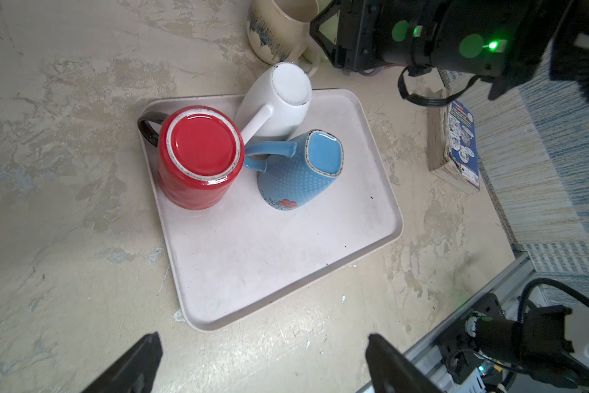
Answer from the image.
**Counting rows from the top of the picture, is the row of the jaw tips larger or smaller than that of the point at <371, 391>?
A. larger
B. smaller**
B

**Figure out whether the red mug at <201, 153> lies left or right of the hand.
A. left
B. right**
A

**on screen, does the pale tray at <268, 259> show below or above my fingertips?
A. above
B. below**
A

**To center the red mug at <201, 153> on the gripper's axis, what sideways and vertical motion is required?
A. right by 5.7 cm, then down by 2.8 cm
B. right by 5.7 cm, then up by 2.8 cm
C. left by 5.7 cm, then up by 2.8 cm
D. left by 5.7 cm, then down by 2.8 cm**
C

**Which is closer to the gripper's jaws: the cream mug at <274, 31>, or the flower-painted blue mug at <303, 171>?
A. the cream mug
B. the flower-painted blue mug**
B

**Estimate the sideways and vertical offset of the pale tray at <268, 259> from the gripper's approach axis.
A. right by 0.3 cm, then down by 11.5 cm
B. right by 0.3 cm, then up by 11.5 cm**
A

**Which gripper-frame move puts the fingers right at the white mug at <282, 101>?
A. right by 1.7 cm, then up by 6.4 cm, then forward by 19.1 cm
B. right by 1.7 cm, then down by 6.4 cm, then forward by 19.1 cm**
A

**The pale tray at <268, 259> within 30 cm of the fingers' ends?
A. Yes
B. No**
A

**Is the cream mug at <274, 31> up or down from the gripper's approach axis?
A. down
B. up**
B

